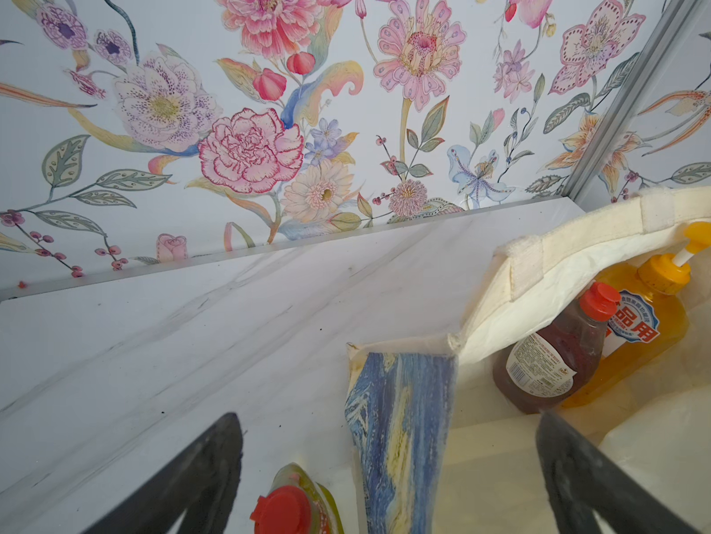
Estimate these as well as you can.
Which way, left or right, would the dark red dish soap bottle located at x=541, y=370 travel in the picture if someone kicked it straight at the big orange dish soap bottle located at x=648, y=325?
Right.
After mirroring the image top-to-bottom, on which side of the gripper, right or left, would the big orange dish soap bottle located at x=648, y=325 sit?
Right.
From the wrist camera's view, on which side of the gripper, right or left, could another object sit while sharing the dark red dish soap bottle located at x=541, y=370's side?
Right.
